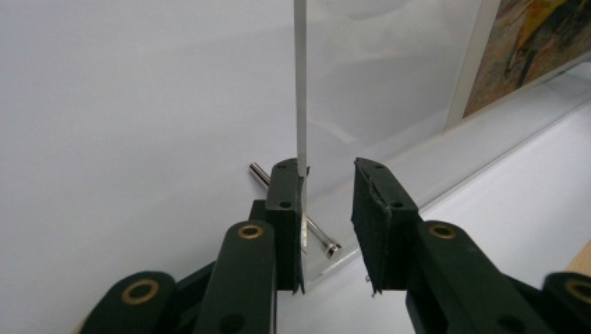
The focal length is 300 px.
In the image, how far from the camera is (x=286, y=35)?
0.258m

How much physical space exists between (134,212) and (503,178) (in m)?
0.227

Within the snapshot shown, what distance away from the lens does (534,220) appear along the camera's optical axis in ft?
0.610

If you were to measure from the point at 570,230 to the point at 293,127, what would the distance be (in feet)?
0.607

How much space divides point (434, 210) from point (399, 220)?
0.119m

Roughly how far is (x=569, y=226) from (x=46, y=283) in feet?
0.924

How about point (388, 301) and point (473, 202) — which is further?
point (473, 202)

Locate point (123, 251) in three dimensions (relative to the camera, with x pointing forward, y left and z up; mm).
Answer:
(133, 76, -38)

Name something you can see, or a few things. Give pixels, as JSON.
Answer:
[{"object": "painting", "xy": [535, 48]}]

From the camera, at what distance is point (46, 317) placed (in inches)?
4.50

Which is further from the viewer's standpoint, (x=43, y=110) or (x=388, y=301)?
(x=43, y=110)

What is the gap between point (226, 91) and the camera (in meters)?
0.204

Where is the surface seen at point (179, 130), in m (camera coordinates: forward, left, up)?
(0.178, 0.068, 0.021)

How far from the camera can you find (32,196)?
139 mm

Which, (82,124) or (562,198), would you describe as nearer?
(82,124)

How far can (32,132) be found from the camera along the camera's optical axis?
6.26 inches

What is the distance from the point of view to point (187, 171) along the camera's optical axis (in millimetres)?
162

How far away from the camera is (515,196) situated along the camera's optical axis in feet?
0.638
